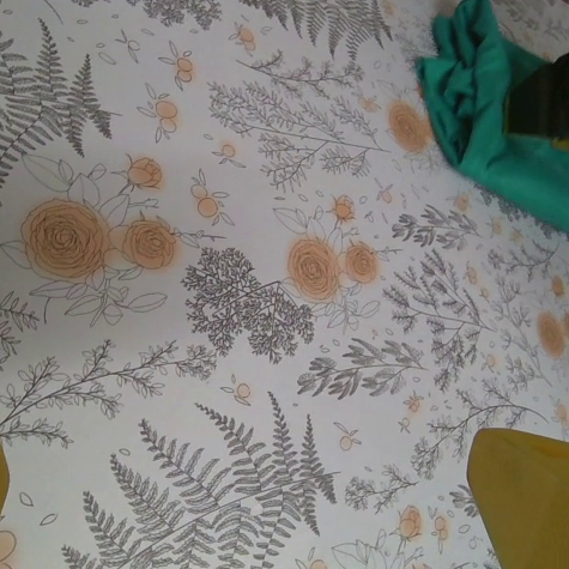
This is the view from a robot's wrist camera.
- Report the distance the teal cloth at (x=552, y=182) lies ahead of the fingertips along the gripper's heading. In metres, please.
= 0.342
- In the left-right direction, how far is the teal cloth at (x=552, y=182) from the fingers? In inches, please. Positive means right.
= +11.3
